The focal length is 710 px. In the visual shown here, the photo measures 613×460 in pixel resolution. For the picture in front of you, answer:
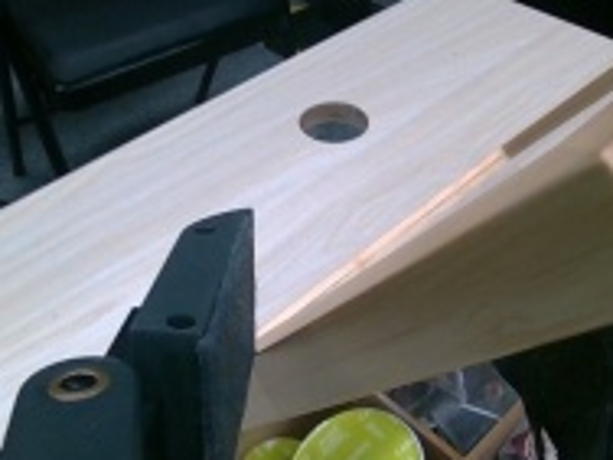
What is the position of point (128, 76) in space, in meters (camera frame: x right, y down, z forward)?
(-0.253, -0.219, 1.019)

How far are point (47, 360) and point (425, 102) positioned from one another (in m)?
0.318

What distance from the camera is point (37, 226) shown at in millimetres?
437

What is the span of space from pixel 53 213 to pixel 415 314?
400 mm

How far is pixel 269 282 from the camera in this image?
40.2 cm

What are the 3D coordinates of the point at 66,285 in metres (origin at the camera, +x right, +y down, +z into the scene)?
(-0.135, 0.031, 0.402)

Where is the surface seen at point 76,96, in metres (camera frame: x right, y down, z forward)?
(-0.318, -0.185, 0.991)

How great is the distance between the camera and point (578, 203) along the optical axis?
0.055 m

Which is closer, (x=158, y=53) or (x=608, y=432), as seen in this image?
(x=608, y=432)

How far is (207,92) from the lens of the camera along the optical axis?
64.19 inches

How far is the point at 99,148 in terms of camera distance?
152.5 cm

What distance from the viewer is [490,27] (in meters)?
0.605

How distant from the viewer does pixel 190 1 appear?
1087 mm

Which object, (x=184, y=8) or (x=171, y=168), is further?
(x=184, y=8)

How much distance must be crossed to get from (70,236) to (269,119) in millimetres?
166

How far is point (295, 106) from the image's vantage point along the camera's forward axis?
52.5 cm

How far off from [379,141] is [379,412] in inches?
10.57

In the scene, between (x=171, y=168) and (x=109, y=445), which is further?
(x=171, y=168)

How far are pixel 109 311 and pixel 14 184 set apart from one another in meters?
1.167

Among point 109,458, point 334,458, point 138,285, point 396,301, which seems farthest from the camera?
point 138,285

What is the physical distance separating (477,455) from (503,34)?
0.445 metres

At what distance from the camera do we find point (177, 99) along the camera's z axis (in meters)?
1.637

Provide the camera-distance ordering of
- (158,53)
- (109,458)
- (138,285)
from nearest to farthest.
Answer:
(109,458) < (138,285) < (158,53)
